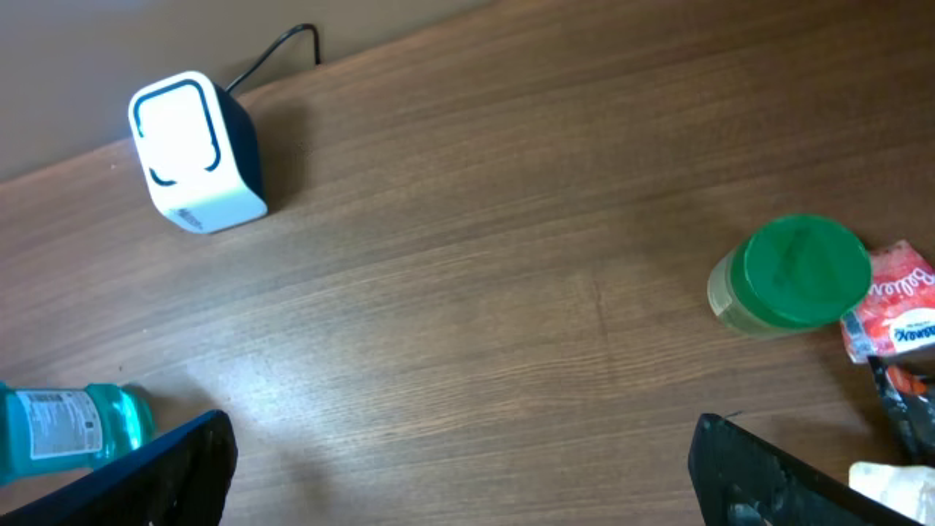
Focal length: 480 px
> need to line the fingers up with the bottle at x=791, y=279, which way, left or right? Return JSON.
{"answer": "right"}
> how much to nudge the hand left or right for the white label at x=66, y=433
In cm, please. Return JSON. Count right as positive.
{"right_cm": -31.6}
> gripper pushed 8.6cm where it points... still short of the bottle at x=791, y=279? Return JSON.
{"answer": true}
